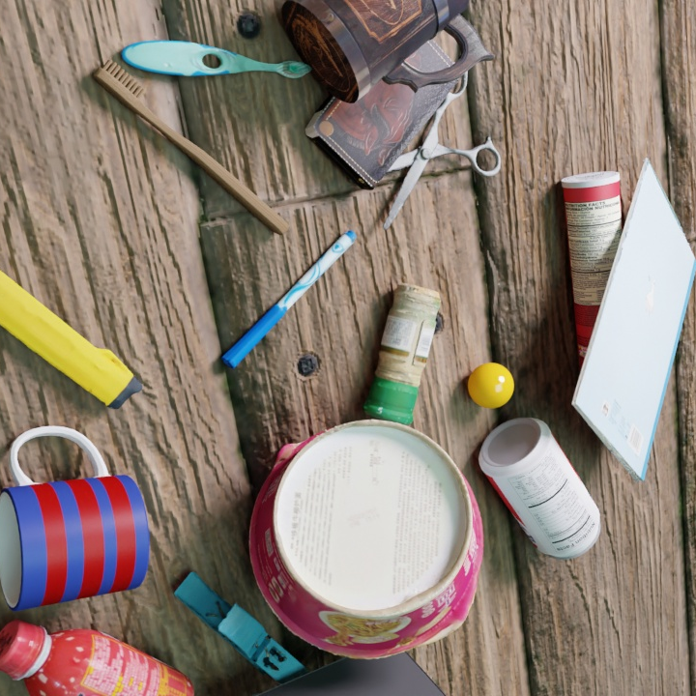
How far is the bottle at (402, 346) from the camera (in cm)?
71.6
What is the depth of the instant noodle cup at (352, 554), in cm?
63.9
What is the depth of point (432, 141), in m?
0.705
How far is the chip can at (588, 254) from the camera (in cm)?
83.1
